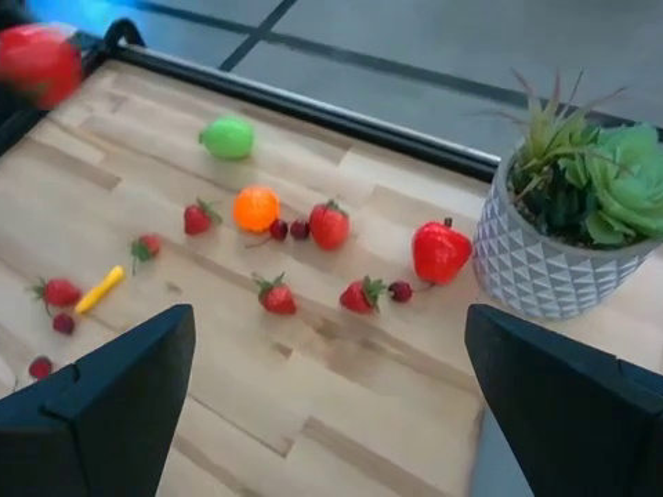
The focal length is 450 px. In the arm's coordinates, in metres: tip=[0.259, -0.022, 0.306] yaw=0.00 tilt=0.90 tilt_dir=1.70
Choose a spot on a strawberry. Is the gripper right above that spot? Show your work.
Strawberry: at (359, 298)
Where the gripper would land: (373, 456)
Offset right in the picture ≈ -0.003 m
Offset up in the picture ≈ 0.139 m
Picture right, in the arm's axes = (cos(yaw), sin(yaw)) = (cos(0.00), sin(0.00)) = (1.000, 0.000)
Picture up, in the arm's axes = (-sin(yaw), cos(yaw)) = (0.000, 1.000)
Move = offset right · picture right + offset up · picture up = -0.003 · (1.000, 0.000) + 0.139 · (0.000, 1.000) = (-0.003, 0.139) m
Target = tip + move = (0.259, -0.022) + (-0.003, 0.139) = (0.256, 0.117) m
Length of the move = √((-0.003)² + 0.139²) = 0.139 m
Lined up (within 0.02 m)? 0.139 ≥ 0.02, so no
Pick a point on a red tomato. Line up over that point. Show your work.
Red tomato: at (36, 60)
Where the gripper would land: (373, 456)
Offset right in the picture ≈ -0.190 m
Offset up in the picture ≈ 0.205 m
Picture right, in the arm's axes = (cos(yaw), sin(yaw)) = (cos(0.00), sin(0.00)) = (1.000, 0.000)
Picture up, in the arm's axes = (-sin(yaw), cos(yaw)) = (0.000, 1.000)
Move = offset right · picture right + offset up · picture up = -0.190 · (1.000, 0.000) + 0.205 · (0.000, 1.000) = (-0.190, 0.205) m
Target = tip + move = (0.259, -0.022) + (-0.190, 0.205) = (0.069, 0.183) m
Length of the move = √((-0.190)² + 0.205²) = 0.280 m
Lined up before moving (within 0.02 m)? 0.280 ≥ 0.02, so no
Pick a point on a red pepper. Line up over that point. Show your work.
Red pepper: at (442, 246)
Where the gripper would land: (373, 456)
Offset right in the picture ≈ 0.079 m
Offset up in the picture ≈ 0.178 m
Picture right, in the arm's axes = (cos(yaw), sin(yaw)) = (cos(0.00), sin(0.00)) = (1.000, 0.000)
Picture up, in the arm's axes = (-sin(yaw), cos(yaw)) = (0.000, 1.000)
Move = offset right · picture right + offset up · picture up = 0.079 · (1.000, 0.000) + 0.178 · (0.000, 1.000) = (0.079, 0.178) m
Target = tip + move = (0.259, -0.022) + (0.079, 0.178) = (0.338, 0.156) m
Length of the move = √(0.079² + 0.178²) = 0.195 m
Lined up before moving (within 0.02 m)? 0.195 ≥ 0.02, so no
